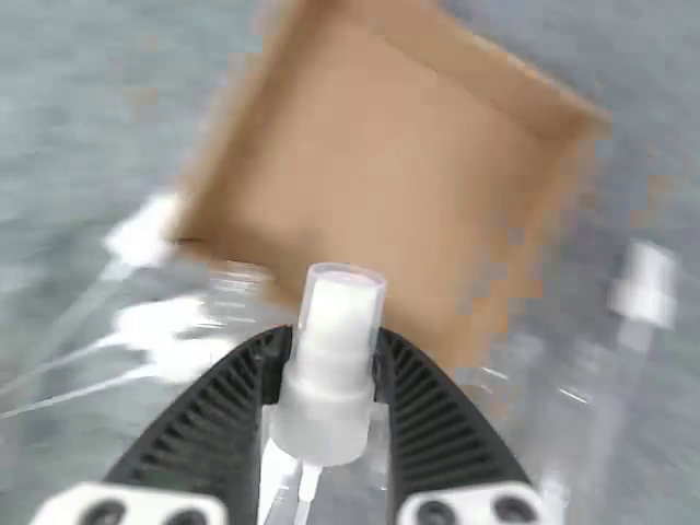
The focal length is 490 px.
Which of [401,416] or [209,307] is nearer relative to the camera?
[401,416]

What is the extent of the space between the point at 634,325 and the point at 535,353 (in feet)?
0.200

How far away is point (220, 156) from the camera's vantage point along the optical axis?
271 millimetres

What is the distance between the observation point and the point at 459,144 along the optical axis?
300mm

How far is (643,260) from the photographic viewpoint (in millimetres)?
289

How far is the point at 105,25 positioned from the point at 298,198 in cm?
14.2

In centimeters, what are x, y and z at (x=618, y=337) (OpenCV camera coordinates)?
(15.0, 4.3, 28.7)

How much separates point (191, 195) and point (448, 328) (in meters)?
0.164

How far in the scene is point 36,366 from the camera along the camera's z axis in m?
0.278

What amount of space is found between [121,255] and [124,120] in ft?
0.248

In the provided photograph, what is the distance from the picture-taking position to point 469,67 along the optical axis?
282mm

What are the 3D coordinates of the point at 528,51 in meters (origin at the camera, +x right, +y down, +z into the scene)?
(0.107, -0.134, 0.312)

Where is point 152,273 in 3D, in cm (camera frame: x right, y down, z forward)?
(-11.7, 0.6, 27.9)

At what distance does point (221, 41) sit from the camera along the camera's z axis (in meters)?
0.284

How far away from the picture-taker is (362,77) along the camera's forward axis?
0.299m

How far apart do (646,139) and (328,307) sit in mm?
274

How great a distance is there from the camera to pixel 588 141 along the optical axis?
0.268 metres

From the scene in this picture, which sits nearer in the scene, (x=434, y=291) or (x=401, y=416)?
(x=401, y=416)

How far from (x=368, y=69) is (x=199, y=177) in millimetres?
120

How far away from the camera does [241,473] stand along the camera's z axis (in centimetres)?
8.6

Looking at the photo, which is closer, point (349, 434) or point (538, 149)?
point (349, 434)
